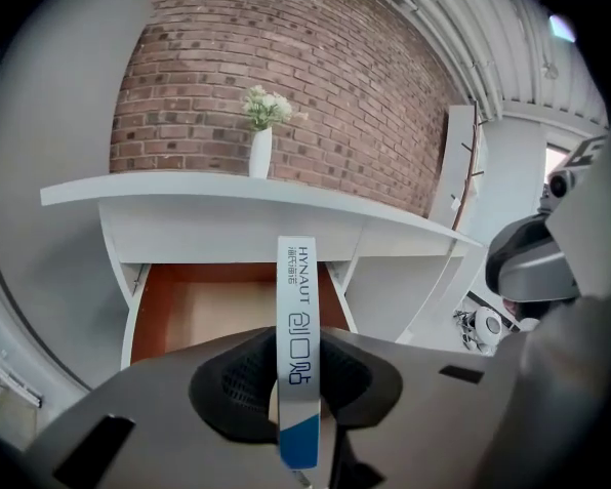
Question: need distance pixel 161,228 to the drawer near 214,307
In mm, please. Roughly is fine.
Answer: 184

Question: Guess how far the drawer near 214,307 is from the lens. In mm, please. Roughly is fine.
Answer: 241

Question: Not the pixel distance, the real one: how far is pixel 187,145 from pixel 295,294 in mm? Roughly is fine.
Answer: 709

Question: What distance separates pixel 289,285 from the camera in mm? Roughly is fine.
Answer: 95

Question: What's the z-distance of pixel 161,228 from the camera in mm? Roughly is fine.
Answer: 114

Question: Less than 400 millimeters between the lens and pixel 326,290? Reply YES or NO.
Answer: YES.

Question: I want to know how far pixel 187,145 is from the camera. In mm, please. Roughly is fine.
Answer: 448

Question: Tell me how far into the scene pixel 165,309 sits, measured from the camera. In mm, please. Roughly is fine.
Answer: 188

